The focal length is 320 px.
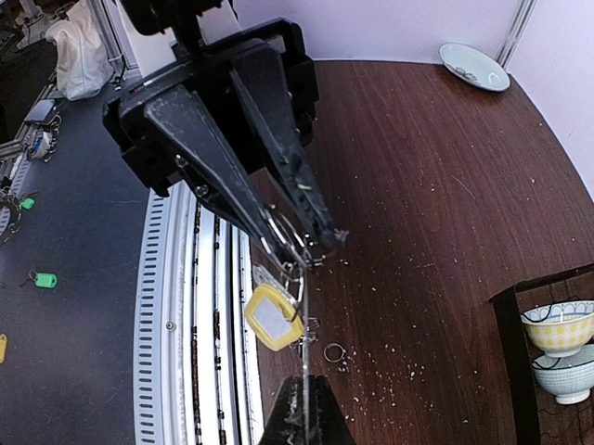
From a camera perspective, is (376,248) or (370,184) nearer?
(376,248)

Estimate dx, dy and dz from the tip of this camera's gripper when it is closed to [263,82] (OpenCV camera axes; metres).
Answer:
(-0.016, -0.105, 0.016)

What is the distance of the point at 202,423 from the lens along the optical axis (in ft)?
1.00

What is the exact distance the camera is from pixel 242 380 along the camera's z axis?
1.094ft

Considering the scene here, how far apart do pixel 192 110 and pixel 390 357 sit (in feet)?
1.15

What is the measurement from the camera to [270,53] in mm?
111

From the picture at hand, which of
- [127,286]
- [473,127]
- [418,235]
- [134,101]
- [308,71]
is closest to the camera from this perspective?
[134,101]

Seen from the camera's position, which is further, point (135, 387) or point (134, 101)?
point (135, 387)

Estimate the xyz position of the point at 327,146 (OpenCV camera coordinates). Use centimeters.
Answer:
(4.2, -11.9, 50.7)

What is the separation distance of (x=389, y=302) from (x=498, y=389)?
0.659ft

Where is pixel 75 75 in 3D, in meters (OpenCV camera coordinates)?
(-0.489, -0.313, 0.513)

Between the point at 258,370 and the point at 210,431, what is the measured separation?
0.322 feet

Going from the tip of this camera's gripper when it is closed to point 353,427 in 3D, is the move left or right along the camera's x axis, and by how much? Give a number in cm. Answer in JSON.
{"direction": "right", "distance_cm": 5.8}

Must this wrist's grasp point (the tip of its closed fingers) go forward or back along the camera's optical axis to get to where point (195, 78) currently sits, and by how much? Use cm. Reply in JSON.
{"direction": "forward", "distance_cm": 1.8}

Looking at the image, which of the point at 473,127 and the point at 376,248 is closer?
the point at 376,248

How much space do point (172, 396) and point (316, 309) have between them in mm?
211

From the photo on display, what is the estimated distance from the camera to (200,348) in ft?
1.15

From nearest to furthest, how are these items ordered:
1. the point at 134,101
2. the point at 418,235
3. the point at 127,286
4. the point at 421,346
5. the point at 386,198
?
the point at 134,101 < the point at 421,346 < the point at 127,286 < the point at 418,235 < the point at 386,198

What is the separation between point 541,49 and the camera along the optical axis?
54.1 centimetres

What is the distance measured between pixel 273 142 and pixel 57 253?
19.36 inches

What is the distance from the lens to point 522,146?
0.53 meters

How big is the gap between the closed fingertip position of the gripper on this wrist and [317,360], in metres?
0.28

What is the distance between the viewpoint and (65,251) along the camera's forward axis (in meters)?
0.40

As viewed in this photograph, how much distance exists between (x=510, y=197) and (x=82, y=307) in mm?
702

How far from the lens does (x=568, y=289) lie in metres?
0.37

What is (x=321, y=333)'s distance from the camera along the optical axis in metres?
0.36

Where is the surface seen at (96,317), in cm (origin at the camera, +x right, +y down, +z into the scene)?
(-28.1, 13.5, 35.7)
